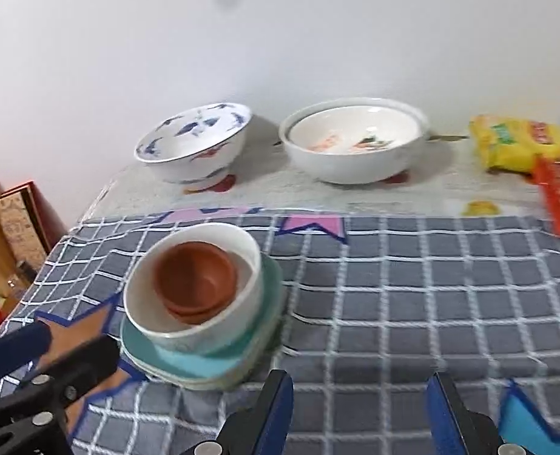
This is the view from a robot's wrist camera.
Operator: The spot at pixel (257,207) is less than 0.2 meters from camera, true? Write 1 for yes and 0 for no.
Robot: 0
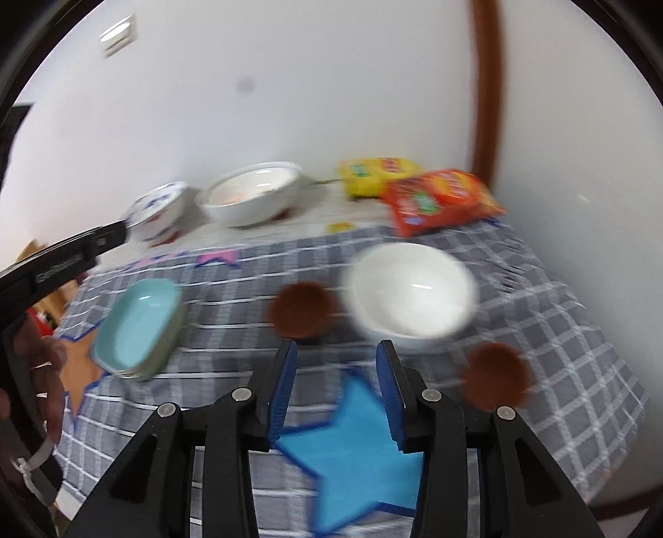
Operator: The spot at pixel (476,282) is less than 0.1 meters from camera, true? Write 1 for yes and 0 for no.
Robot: 0
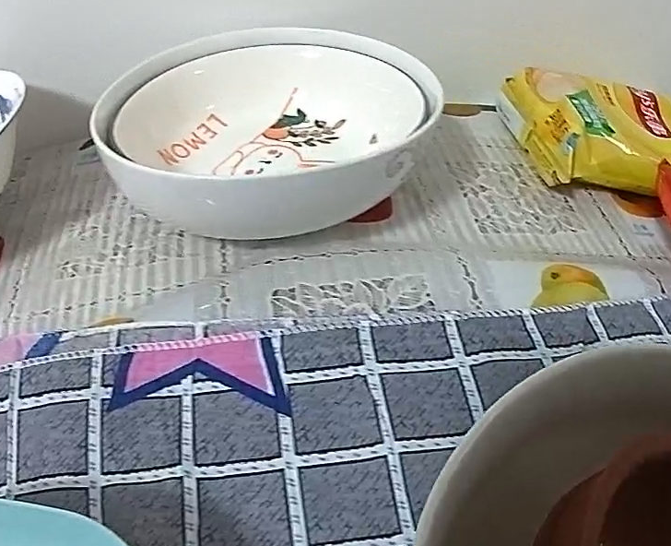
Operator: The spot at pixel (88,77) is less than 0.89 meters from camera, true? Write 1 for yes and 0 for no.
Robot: 1
